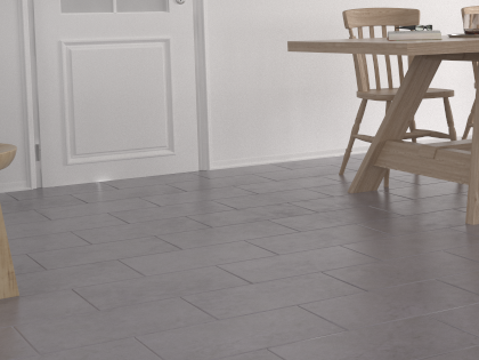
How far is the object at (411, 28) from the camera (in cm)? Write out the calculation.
Edges: (396, 28), (432, 28)
Real span: about 16.3 cm
Span in the image = 432 - 396 = 36 px
Focal length: about 1010 px
Depth = focal length * real span / span in the image = 1010 * 16.3 / 36 = 457.3 cm
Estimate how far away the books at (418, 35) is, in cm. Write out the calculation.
Edges: (387, 35), (441, 35)
Real span: about 24.1 cm
Span in the image = 441 - 387 = 54 px
Depth = focal length * real span / span in the image = 1010 * 24.1 / 54 = 450.8 cm
